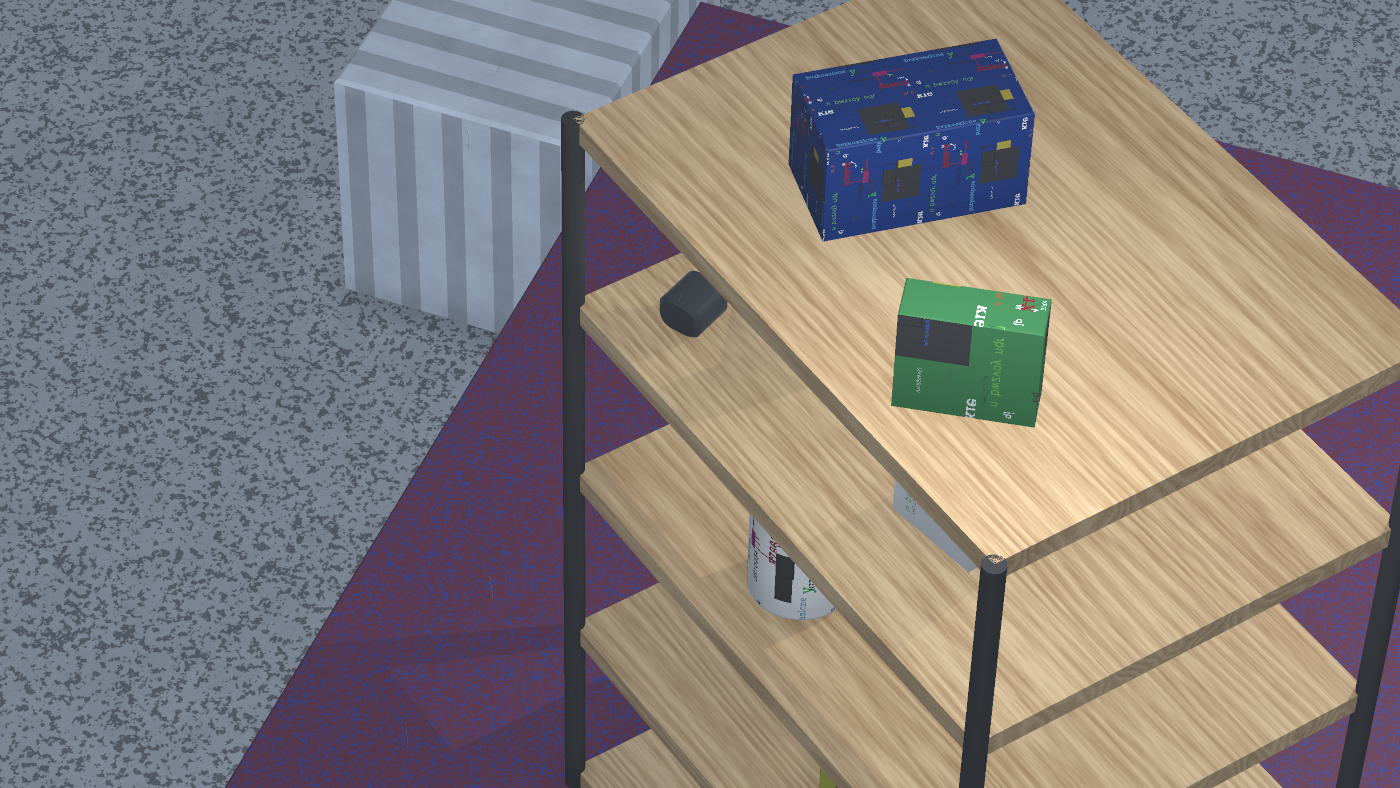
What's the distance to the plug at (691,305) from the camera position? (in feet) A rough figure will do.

9ft

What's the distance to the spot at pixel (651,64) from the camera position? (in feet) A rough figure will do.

14ft

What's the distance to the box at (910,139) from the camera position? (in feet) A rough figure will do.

8ft

